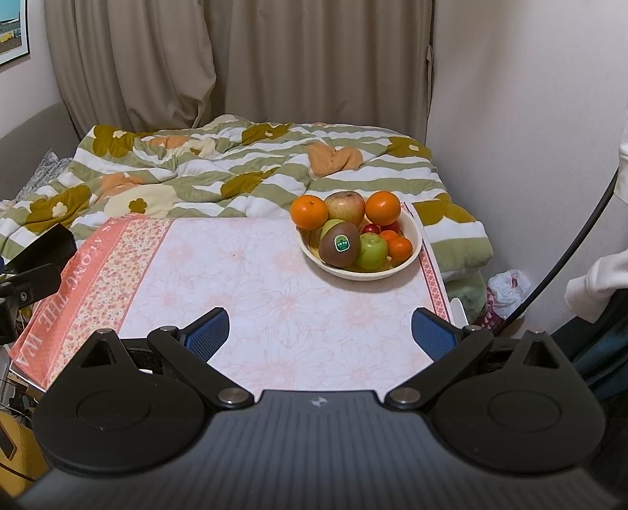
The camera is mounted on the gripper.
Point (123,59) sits 1068 millimeters from the camera.
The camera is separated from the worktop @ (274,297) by 403 millimeters.
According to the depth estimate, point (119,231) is 506 millimeters from the camera.
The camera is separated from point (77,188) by 885 millimeters.
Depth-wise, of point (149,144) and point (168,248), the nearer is point (168,248).
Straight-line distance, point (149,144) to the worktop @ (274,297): 1082 millimeters.
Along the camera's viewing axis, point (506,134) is 763 millimeters out.
